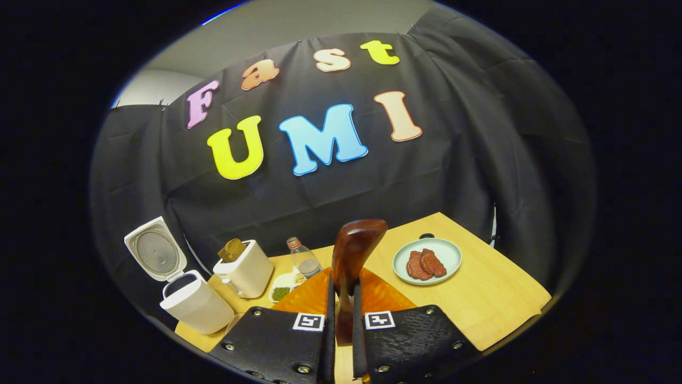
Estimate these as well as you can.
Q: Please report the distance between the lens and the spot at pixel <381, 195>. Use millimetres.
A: 780
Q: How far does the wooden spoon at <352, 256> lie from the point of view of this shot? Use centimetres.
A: 9.5
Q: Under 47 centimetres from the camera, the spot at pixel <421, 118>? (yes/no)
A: No.
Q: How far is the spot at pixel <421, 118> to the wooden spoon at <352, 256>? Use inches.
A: 33.8
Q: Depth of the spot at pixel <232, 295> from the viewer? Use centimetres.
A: 45.7
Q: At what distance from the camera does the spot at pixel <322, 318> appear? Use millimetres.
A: 63
